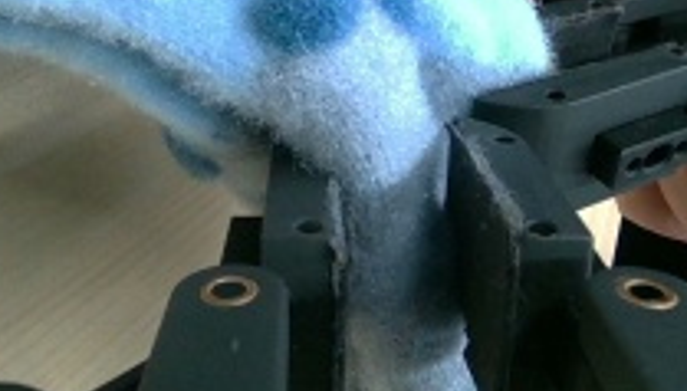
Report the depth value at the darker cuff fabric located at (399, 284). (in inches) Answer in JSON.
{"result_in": 3.7}
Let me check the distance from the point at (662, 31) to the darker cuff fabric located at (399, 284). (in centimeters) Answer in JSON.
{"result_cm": 10.3}
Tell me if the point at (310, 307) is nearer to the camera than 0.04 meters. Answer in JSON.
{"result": false}
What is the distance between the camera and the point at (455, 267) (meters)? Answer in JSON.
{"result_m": 0.096}
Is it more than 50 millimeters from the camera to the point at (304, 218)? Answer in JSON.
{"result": true}
